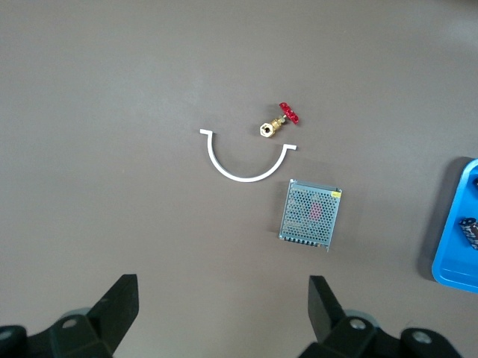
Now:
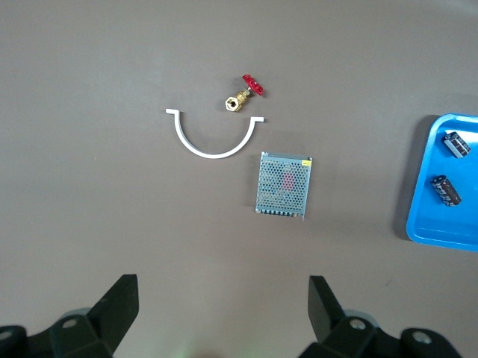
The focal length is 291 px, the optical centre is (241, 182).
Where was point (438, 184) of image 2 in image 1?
[468, 227]
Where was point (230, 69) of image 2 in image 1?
[266, 96]
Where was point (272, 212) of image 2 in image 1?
[296, 241]
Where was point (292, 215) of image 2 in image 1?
[316, 245]
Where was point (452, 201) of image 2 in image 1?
out of view
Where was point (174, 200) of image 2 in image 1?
[198, 219]
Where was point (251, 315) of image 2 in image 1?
[264, 344]
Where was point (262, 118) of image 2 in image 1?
[294, 147]
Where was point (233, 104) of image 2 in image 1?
[267, 130]
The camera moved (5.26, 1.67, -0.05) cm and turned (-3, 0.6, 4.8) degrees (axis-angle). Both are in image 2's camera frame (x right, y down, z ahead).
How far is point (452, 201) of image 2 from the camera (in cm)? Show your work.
Same point in image 1: out of view, so can't triangulate
Depth ≈ 57.0 cm
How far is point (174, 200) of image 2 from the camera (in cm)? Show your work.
Same point in image 1: (198, 219)
Lens distortion: small
With the camera's turn undone = (198, 219) rotated by (3, -0.6, -4.8) degrees = (198, 207)
Disparity in x = 198 − 174 = 24 px
Pixels from centre = 198 − 241 = -43 px
Depth = (focal length × move right − pixels from centre × move ahead) ÷ disparity = (291 × 5.26 − (-43) × (-0.05)) ÷ 24 = (1530.66 − 2.15) ÷ 24 = 1528.51 ÷ 24 = 63.7 cm
